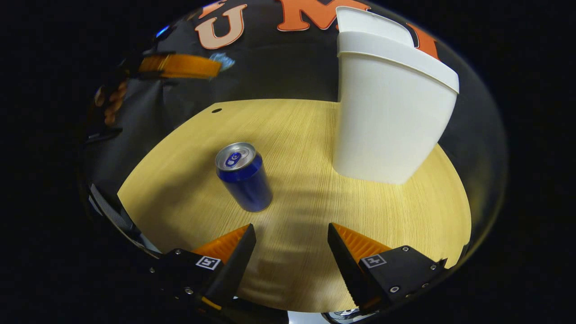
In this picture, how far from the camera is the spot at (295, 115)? The depth is 44.6 centimetres.
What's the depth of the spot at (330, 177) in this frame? Roughly 25.8 centimetres.
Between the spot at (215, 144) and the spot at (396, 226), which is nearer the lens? the spot at (396, 226)
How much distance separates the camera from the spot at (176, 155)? Around 33.4 centimetres.
